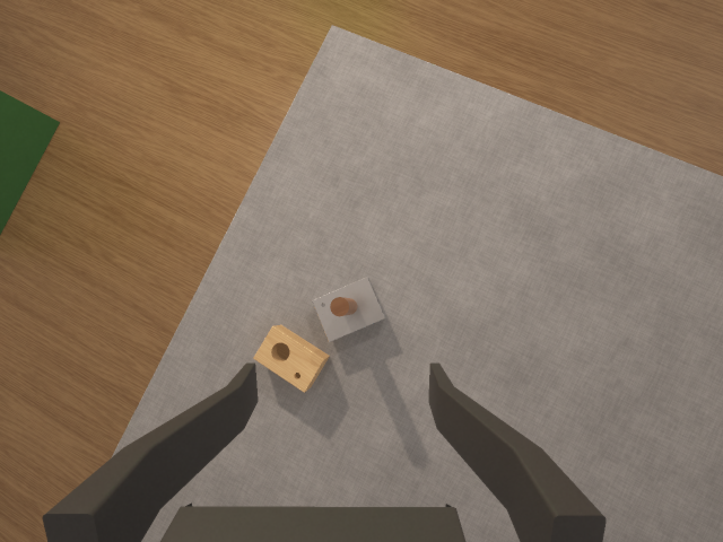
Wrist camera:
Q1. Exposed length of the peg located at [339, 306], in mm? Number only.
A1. 58

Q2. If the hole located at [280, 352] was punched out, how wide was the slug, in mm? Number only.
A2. 20

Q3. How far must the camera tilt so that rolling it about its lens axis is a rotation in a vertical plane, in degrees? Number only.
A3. 82

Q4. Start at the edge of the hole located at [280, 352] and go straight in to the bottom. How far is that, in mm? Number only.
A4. 17

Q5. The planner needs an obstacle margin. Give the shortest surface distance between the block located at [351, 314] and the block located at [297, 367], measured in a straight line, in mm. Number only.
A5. 16

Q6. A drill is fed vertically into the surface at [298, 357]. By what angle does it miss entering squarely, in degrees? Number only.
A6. 0

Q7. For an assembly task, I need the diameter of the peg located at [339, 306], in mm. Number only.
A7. 17

